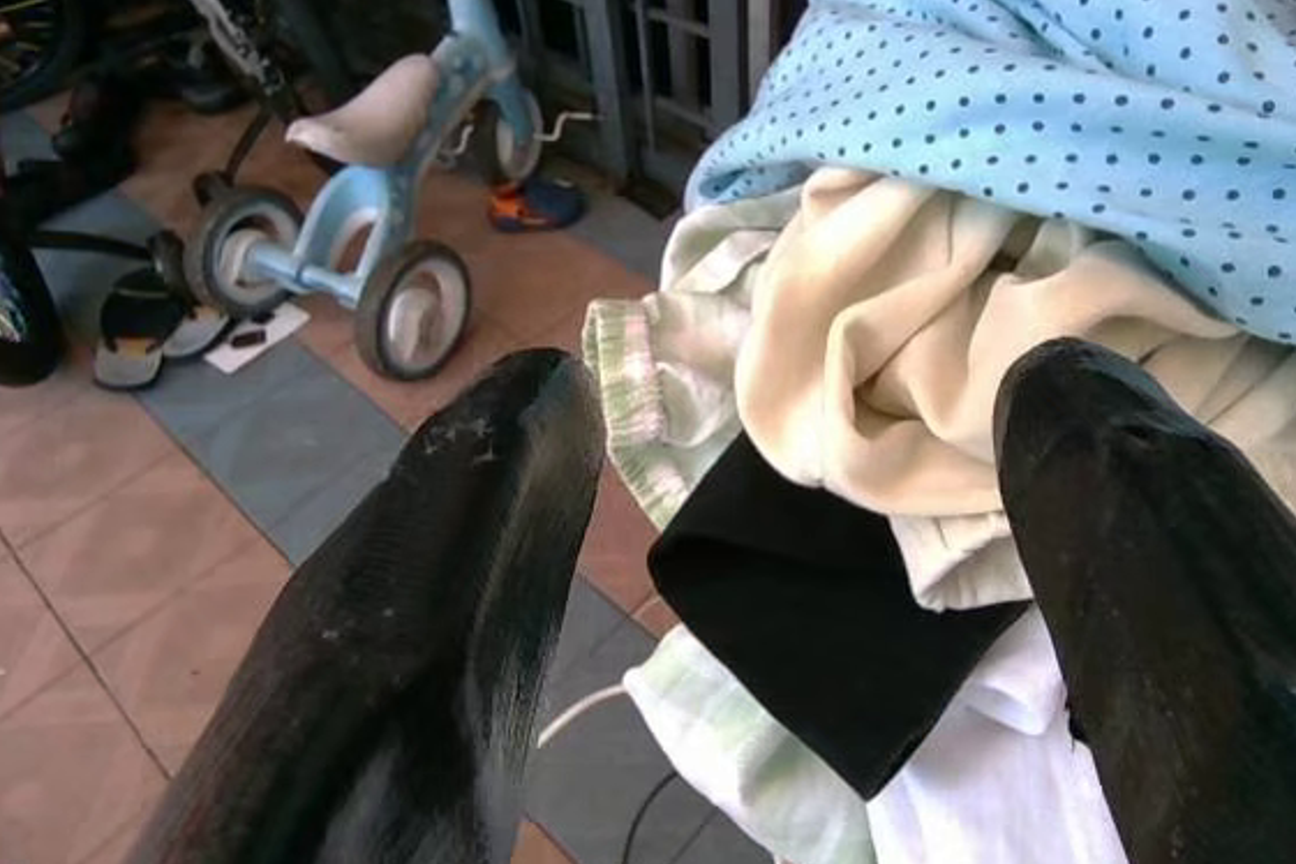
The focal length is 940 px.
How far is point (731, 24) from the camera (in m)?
1.18
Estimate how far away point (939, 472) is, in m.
0.21
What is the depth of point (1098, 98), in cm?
19.2
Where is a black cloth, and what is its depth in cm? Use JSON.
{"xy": [825, 594], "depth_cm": 23.2}
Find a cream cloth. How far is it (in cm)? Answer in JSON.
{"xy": [918, 343], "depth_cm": 21.4}
